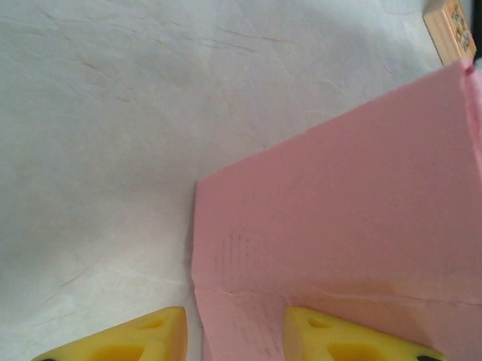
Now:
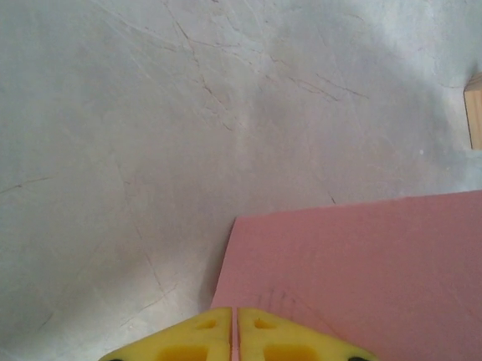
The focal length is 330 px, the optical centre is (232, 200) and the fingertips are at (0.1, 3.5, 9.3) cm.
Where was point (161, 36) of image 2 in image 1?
[21, 22]
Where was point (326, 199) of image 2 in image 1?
[262, 152]
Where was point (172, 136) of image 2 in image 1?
[59, 117]
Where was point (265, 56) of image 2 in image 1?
[151, 21]
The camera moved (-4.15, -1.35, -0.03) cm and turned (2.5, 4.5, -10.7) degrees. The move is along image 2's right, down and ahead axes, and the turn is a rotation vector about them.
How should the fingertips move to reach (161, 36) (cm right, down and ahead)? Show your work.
Match in image 1: (21, 22)
Lens distortion: small
Corrected for the turn = (21, 22) rotated by (-2.5, -4.5, 10.7) degrees = (26, -7)
Disparity in x = 26 - 161 = -135 px
Pixels from centre = 26 - 232 = -206 px
Depth = (focal length × move right - pixels from centre × move ahead) / disparity = (330 × (-4.15) - (-206) × (-0.03)) / (-135) = (-1369.5 - 6.18) / (-135) = -1375.68 / (-135) = 10.2 cm
Right of the camera = (x - centre x) × depth / focal length = (161 - 232) × 10.2 / 330 = -2.2 cm
Down from the camera = (y - centre y) × depth / focal length = (36 - 200) × 10.2 / 330 = -5.1 cm
Offset = (right, down, depth) - fingertips = (-2.2, -5.1, 10.2) - (0.1, 3.5, 9.3) = (-2.3, -8.6, 0.9) cm
Between the fingers? no
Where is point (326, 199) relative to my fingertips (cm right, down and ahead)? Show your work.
Match in image 1: (262, 152)
Lens distortion: small
Corrected for the turn = (262, 152) rotated by (-2.5, -4.5, 10.7) degrees = (243, 171)
Disparity in x = 243 - 326 = -83 px
Pixels from centre = 243 - 232 = 11 px
Depth = (focal length × move right - pixels from centre × move ahead) / disparity = (330 × (-4.15) - 11 × (-0.03)) / (-83) = (-1369.5 - (-0.33)) / (-83) = -1369.17 / (-83) = 16.5 cm
Right of the camera = (x - centre x) × depth / focal length = (326 - 232) × 16.5 / 330 = 4.7 cm
Down from the camera = (y - centre y) × depth / focal length = (199 - 200) × 16.5 / 330 = -0.1 cm
Offset = (right, down, depth) - fingertips = (4.7, -0.1, 16.5) - (0.1, 3.5, 9.3) = (4.6, -3.6, 7.2) cm
Between the fingers? no
